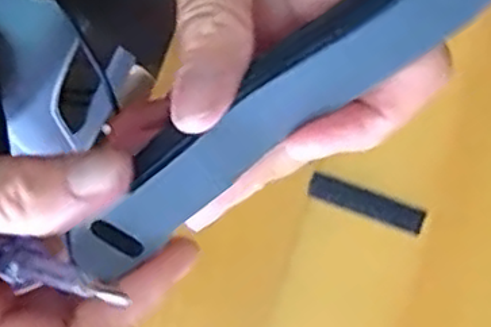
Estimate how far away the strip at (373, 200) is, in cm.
31.8
